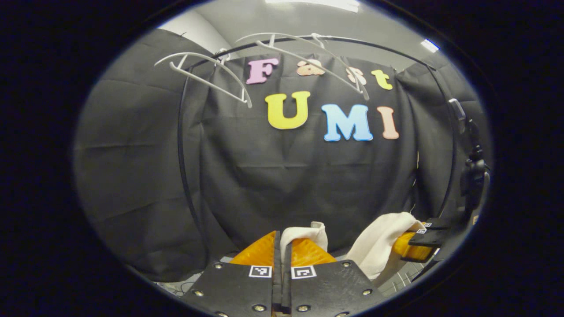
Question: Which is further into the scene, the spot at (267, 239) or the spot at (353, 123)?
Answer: the spot at (353, 123)

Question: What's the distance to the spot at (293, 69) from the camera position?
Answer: 38 inches

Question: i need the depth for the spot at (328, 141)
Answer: 34 inches

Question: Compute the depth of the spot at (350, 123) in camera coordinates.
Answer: 33 inches

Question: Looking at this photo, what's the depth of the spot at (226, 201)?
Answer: 33 inches

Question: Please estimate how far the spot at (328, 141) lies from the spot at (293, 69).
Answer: 30 inches

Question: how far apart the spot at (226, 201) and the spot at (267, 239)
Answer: 33 inches

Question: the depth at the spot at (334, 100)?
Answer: 34 inches

